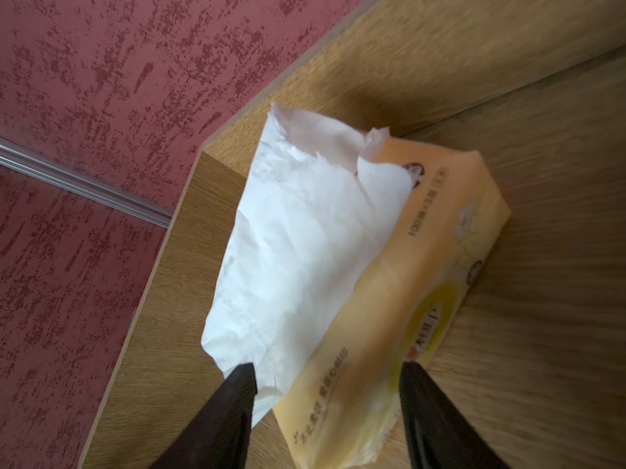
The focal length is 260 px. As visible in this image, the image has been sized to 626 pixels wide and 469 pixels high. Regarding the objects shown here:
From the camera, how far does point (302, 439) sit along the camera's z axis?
0.314ft

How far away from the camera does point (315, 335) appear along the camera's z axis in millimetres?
102

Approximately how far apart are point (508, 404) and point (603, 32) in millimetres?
147

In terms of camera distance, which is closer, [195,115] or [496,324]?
[496,324]

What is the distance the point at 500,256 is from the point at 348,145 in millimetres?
81

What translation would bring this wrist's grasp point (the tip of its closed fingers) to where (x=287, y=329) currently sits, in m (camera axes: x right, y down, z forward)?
(-0.014, -0.013, 0.011)

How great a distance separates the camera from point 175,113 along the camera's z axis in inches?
14.96

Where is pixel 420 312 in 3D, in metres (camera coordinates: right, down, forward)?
(0.039, 0.026, 0.094)

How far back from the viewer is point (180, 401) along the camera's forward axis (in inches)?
8.43

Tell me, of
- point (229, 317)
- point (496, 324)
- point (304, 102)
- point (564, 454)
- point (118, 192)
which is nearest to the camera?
point (564, 454)

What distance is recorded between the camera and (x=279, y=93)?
0.171 meters

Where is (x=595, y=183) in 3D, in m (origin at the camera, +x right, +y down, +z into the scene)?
(0.111, -0.019, 0.098)

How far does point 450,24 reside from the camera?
0.114 meters

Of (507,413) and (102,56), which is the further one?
(102,56)

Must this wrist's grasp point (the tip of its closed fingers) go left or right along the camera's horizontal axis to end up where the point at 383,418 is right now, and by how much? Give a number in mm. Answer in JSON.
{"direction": "right", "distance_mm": 23}

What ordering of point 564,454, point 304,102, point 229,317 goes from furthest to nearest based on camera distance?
point 304,102, point 229,317, point 564,454

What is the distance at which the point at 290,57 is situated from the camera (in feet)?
0.940

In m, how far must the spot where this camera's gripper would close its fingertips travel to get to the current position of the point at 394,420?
0.044

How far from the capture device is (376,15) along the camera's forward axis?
0.389ft

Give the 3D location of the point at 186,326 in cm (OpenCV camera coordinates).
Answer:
(-10.4, 7.1, 22.3)

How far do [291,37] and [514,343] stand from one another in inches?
11.86

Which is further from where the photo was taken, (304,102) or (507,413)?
(304,102)

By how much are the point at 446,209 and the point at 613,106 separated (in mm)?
89

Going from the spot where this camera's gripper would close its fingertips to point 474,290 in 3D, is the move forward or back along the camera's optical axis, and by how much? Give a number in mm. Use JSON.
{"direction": "forward", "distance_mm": 20}

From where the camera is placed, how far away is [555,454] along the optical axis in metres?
0.084

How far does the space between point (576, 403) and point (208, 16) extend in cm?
36.3

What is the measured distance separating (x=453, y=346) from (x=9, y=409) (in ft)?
2.266
